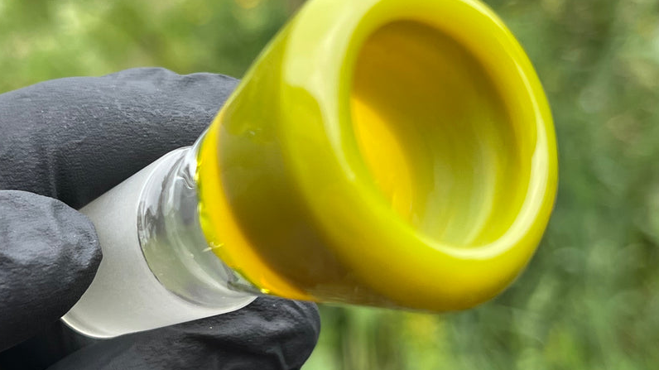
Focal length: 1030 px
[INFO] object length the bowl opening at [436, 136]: 24 mm.
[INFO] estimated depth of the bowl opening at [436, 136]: 104 mm.
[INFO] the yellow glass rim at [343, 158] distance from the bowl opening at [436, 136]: 21 mm.
